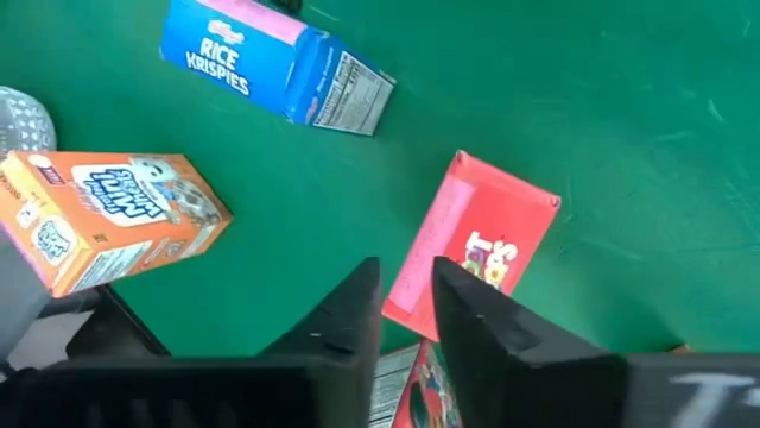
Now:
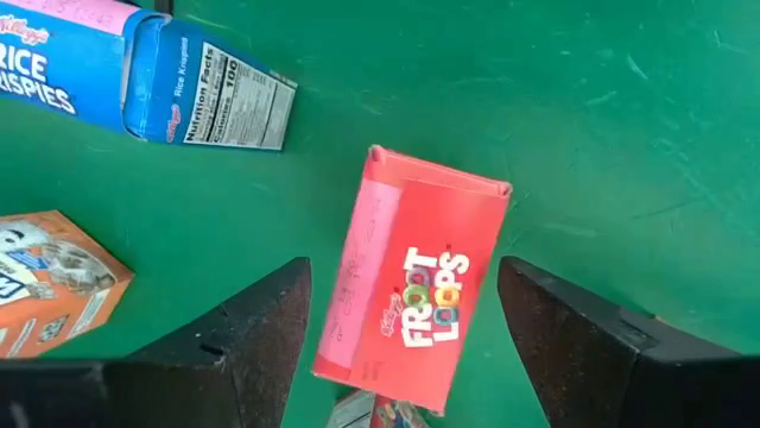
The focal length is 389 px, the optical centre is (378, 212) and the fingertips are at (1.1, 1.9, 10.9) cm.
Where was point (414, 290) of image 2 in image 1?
[470, 264]
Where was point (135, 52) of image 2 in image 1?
[300, 58]
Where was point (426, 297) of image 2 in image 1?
[478, 272]
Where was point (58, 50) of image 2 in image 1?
[249, 50]
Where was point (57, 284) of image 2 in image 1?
[183, 214]
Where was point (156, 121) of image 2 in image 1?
[301, 109]
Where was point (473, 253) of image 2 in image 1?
[521, 246]
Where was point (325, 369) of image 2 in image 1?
[392, 311]
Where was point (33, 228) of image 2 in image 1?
[167, 167]
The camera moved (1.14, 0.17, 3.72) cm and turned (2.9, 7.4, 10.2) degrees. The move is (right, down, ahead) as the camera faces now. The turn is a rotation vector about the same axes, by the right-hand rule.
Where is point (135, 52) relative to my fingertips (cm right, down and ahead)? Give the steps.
In image 1: (300, 58)
Lens distortion: small
With the camera's turn undone = (300, 58) rotated by (-2.9, -7.4, -10.2) degrees = (223, 96)
Shift in x = 223 - 135 = 88 px
Pixels from centre = 223 - 378 = -155 px
Depth = (focal length · move right - pixels from centre · move ahead) / shift = (389 · 1.14 - (-155) · 3.72) / 88 = (443.46 - (-576.6)) / 88 = 1020.06 / 88 = 11.6 cm
Right of the camera ≈ -7.4 cm
Down from the camera ≈ -4.8 cm
From the fingertips = (right, down, depth) - fingertips = (-7.4, -4.8, 11.6) - (1.1, 1.9, 10.9) = (-8.5, -6.7, 0.7) cm
Between the fingers? no
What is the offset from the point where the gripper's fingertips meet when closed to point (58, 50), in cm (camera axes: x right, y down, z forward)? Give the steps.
In image 1: (249, 50)
Lens distortion: small
With the camera's turn undone = (249, 50) rotated by (-2.9, -7.4, -10.2) degrees = (167, 95)
Shift in x = 167 - 58 = 109 px
Pixels from centre = 167 - 378 = -211 px
Depth = (focal length · move right - pixels from centre · move ahead) / shift = (389 · 1.14 - (-211) · 3.72) / 109 = (443.46 - (-784.92)) / 109 = 1228.38 / 109 = 11.3 cm
Right of the camera = (x - centre x) · depth / focal length = (58 - 378) · 11.3 / 389 = -9.3 cm
Down from the camera = (y - centre y) · depth / focal length = (50 - 212) · 11.3 / 389 = -4.7 cm
From the fingertips = (right, down, depth) - fingertips = (-9.3, -4.7, 11.3) - (1.1, 1.9, 10.9) = (-10.4, -6.6, 0.4) cm
Between the fingers? no
